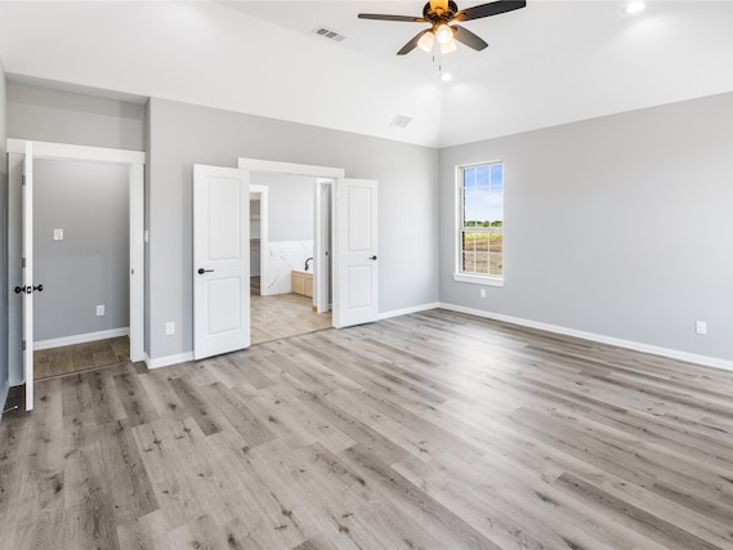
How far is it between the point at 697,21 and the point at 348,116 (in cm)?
364

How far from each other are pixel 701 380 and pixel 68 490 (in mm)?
4844

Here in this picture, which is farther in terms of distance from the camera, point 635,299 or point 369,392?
point 635,299

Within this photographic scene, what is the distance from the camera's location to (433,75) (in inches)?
202

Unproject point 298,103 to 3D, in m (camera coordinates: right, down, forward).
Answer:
(-0.79, -2.01, 4.80)

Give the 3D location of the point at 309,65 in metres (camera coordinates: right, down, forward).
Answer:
(-0.60, -2.26, 4.39)

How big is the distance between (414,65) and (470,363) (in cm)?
351

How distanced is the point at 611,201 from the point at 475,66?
226cm

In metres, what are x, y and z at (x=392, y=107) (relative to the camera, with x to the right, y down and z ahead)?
(0.36, -2.26, 5.45)

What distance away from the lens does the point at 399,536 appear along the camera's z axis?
6.02 feet

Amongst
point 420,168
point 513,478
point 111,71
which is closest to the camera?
point 513,478

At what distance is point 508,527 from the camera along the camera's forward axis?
73.4 inches

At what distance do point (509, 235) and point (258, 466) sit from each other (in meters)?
4.61

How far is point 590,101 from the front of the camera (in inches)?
178

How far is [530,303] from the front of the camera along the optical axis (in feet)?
18.2

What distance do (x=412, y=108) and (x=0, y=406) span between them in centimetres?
535

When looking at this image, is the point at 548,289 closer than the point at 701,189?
No

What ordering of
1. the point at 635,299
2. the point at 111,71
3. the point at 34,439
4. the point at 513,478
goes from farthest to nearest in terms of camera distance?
the point at 635,299, the point at 111,71, the point at 34,439, the point at 513,478

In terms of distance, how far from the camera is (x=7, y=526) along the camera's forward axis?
1.98 m

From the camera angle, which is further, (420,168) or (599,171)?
(420,168)

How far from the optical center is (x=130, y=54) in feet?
11.9

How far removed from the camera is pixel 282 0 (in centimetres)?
340

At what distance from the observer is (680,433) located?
2.66 m
